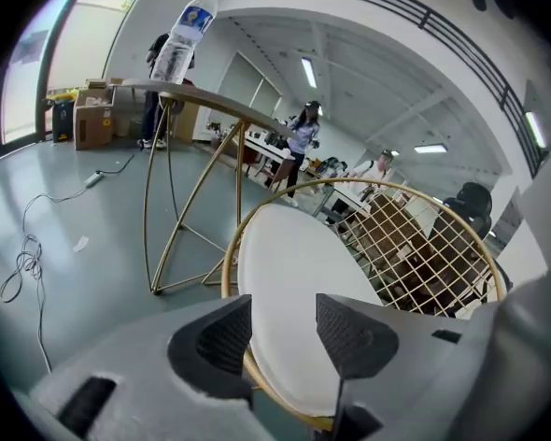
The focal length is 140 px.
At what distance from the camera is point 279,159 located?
154.6 cm

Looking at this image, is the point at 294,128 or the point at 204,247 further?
the point at 294,128

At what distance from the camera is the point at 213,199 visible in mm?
1113

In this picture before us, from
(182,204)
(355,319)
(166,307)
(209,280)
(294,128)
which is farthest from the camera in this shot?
(294,128)

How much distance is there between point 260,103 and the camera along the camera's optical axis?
4.158m

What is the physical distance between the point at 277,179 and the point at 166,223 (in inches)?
52.82

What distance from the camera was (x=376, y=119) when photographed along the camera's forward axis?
2820 millimetres

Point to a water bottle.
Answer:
[183,36]

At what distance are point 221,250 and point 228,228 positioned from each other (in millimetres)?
207

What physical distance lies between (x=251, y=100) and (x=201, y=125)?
2.102 metres

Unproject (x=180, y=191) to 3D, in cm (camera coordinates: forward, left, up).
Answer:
(104.5, 78.3, 24.8)

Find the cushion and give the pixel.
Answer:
(293, 261)

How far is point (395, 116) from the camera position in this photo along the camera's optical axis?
2146 millimetres

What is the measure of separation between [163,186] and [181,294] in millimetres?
917

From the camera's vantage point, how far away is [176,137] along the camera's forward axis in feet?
7.526

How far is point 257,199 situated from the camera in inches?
56.70

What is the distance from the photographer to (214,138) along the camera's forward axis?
3317 millimetres

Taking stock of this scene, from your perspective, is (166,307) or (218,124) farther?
(218,124)

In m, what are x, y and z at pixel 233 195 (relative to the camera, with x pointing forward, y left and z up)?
(1.291, 0.398, 0.233)
